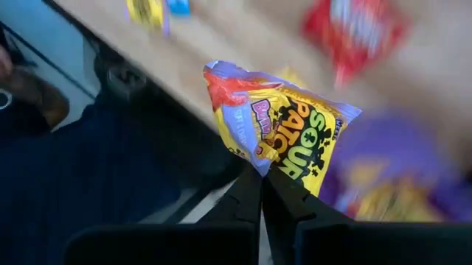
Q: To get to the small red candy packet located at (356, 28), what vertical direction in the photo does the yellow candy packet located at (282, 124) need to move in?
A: Up
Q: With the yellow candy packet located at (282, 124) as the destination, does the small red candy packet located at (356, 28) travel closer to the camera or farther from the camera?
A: Closer
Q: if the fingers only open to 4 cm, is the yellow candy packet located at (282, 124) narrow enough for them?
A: No
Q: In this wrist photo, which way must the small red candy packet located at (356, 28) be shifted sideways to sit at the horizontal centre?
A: Left
